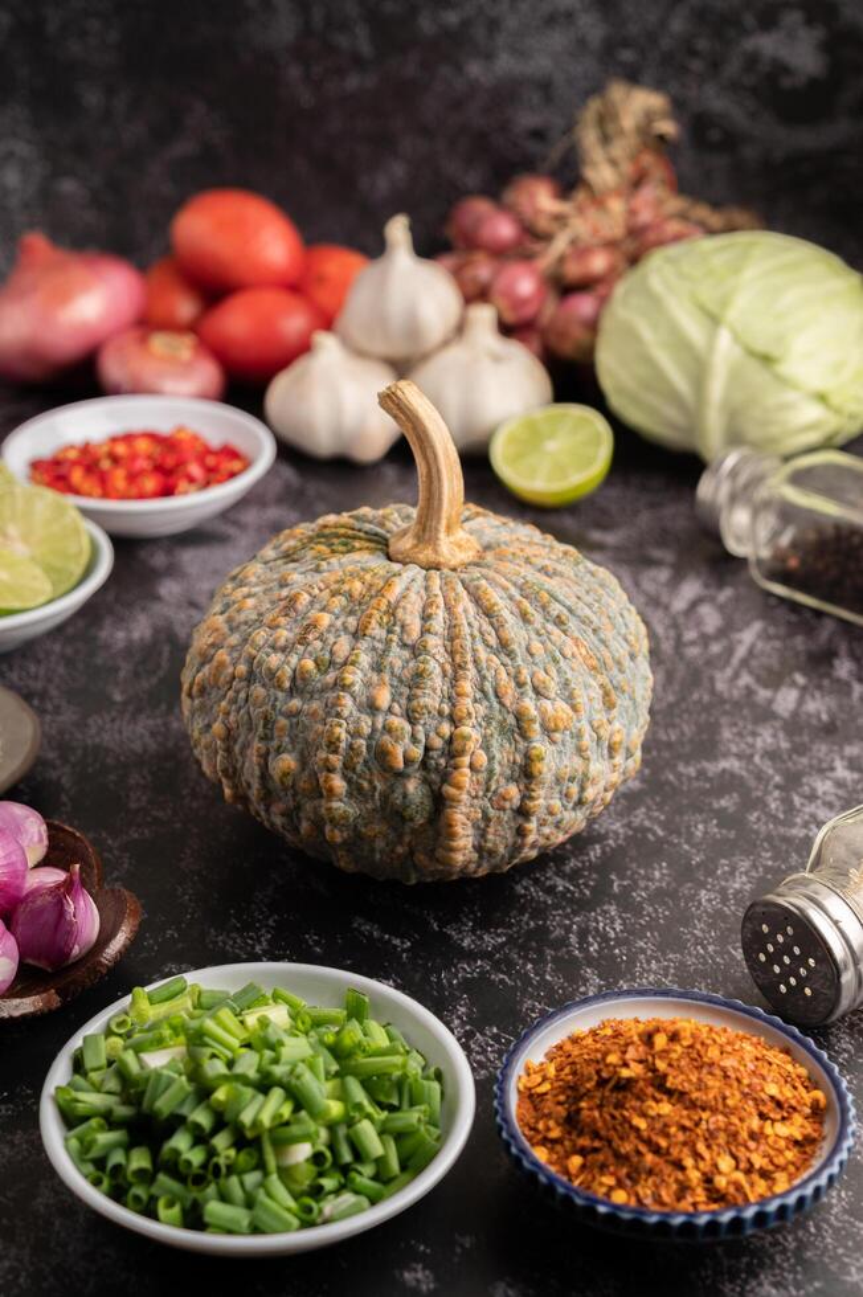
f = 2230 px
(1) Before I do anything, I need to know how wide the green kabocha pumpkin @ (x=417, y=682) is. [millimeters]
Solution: About 163 millimeters
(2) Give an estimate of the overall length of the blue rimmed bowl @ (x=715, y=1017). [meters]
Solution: About 0.103 meters
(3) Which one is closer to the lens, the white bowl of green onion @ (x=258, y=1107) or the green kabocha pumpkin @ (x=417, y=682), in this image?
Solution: The white bowl of green onion
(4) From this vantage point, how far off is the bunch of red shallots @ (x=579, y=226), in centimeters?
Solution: About 118.1 centimeters
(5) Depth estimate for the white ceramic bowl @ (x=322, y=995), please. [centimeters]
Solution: About 68.9 centimeters
